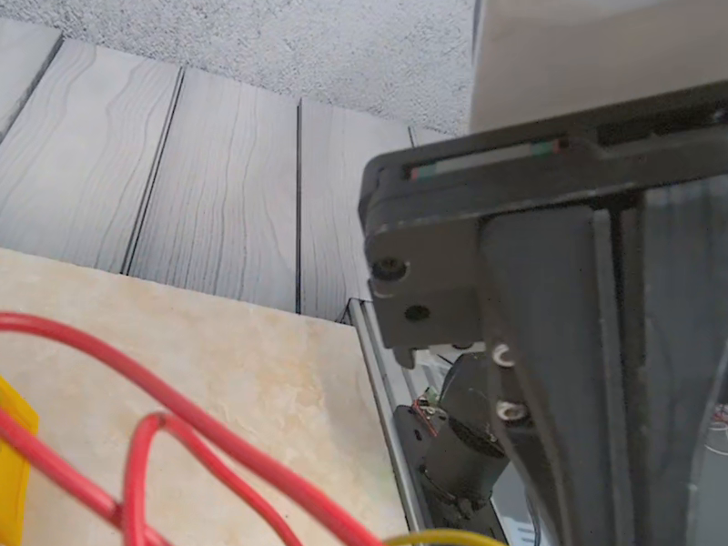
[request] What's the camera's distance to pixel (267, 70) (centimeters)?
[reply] 71.9 centimeters
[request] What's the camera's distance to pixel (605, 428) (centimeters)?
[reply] 11.7 centimeters
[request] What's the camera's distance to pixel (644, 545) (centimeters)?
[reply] 11.0 centimeters
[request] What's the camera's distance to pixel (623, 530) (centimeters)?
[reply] 11.1 centimeters
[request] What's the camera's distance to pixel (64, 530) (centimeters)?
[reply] 37.0 centimeters
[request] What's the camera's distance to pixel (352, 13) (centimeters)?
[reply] 71.8 centimeters
